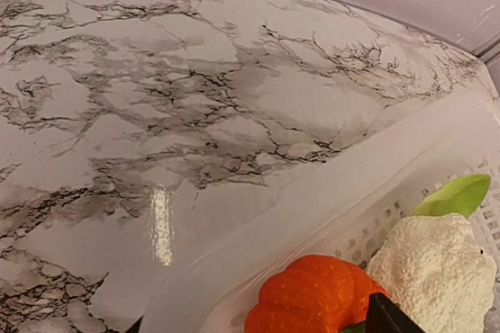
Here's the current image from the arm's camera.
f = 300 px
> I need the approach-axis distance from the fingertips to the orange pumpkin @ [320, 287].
2.5 cm.
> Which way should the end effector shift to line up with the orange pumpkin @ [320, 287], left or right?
Right.
